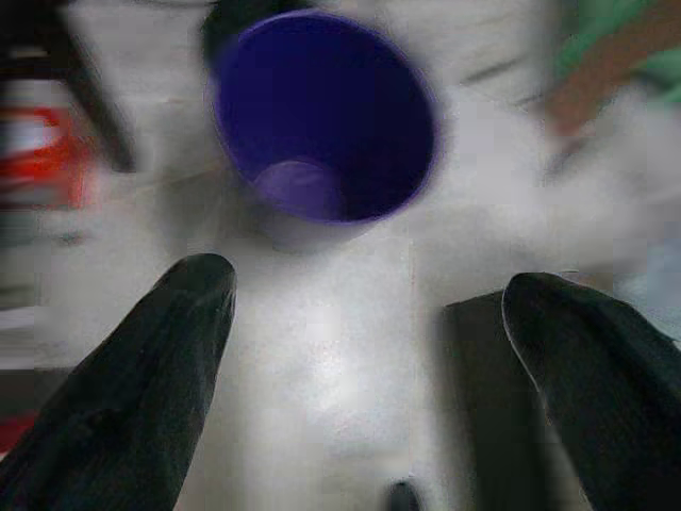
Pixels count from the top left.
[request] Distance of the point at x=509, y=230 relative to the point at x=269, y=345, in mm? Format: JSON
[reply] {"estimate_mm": 536}
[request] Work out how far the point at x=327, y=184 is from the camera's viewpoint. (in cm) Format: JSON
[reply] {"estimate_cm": 79.9}
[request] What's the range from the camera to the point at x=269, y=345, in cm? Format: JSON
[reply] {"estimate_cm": 71.7}
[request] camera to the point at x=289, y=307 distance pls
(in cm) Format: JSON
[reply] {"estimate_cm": 74.4}
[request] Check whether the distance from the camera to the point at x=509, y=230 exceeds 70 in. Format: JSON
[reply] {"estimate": false}
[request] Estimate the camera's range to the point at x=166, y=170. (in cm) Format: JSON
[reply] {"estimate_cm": 77.1}
